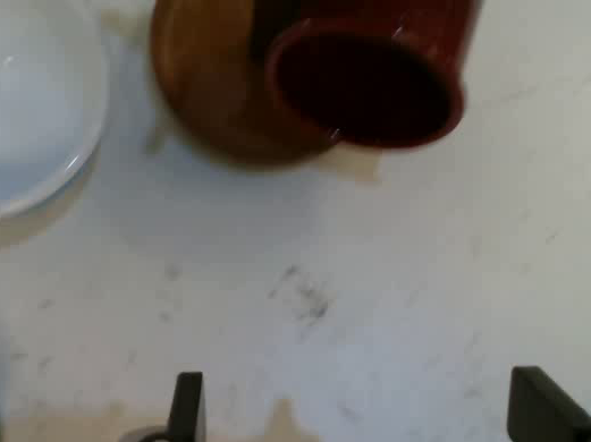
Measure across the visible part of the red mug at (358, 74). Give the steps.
Actual size ≈ 9.2 cm
Edge pixels: (266, 74), (461, 74)
Size in the image = 461 − 266 = 195 px
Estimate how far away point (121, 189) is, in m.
0.417
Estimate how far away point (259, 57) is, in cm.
40.3
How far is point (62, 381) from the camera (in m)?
0.397
